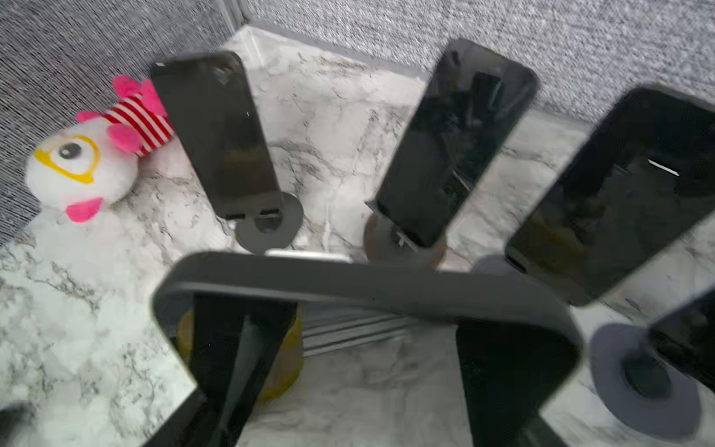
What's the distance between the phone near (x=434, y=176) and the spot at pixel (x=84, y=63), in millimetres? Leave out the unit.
540

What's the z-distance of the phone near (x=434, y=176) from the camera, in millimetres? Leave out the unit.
235

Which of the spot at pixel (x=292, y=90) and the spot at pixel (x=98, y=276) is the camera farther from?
spot at pixel (x=292, y=90)

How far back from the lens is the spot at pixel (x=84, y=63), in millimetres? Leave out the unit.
412

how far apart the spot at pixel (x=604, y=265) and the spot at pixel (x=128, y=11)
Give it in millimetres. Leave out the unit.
673

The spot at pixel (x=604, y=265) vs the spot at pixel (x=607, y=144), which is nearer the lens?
spot at pixel (x=607, y=144)

